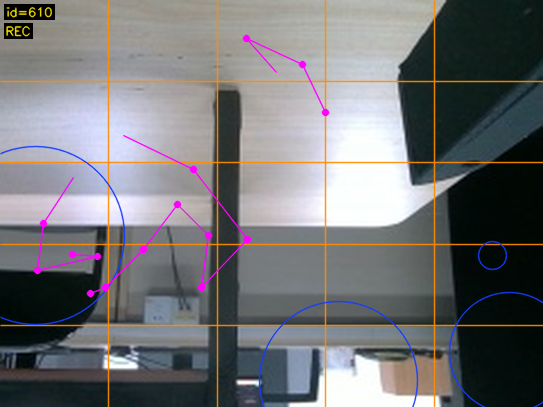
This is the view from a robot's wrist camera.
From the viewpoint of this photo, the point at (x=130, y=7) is 0.219 metres away.
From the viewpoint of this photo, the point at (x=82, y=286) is 0.968 metres away.
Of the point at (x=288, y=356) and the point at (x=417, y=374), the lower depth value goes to the point at (x=288, y=356).
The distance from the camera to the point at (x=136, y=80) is 0.277 metres.
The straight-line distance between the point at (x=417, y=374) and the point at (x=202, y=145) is 3.308 metres.
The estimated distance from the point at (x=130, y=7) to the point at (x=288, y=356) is 2.133 metres.
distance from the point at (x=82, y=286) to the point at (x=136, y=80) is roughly 0.794 metres
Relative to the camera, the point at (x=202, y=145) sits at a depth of 0.365 metres.
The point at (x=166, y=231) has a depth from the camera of 1.456 metres.
